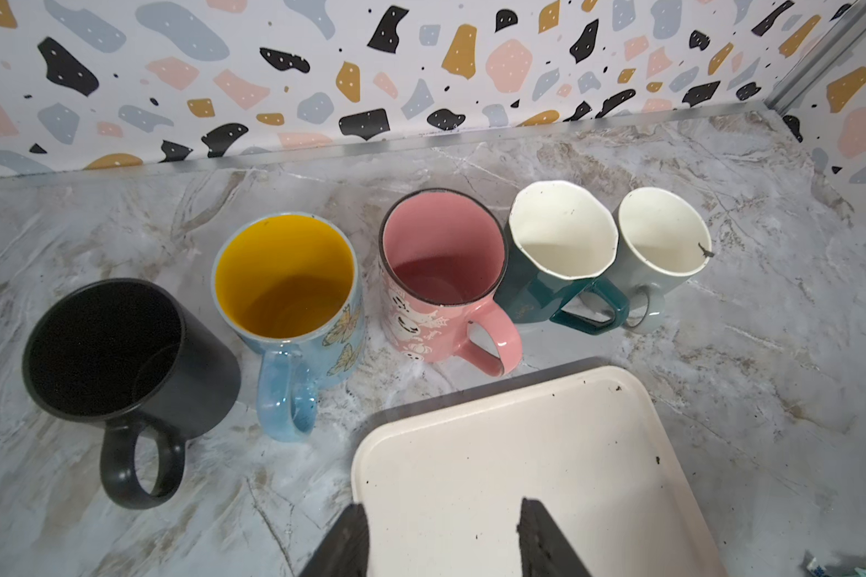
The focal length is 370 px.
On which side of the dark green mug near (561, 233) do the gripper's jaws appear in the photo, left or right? Left
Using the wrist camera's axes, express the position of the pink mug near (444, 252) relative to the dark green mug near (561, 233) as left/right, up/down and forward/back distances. Left by 10.0 cm, then down by 1.5 cm, then back by 0.6 cm
